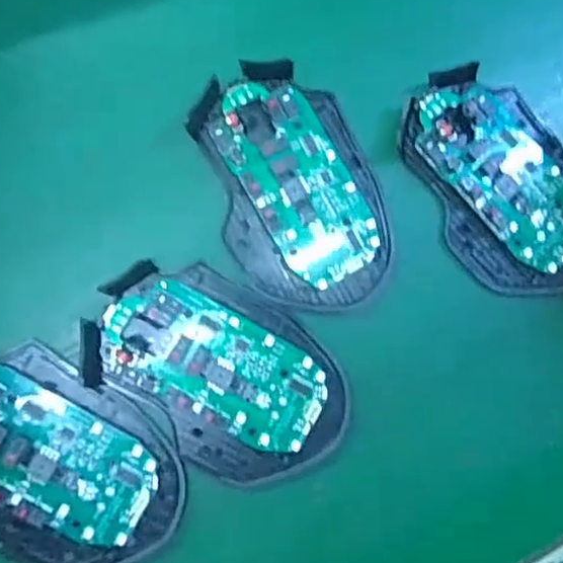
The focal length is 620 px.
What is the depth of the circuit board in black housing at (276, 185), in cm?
28.3
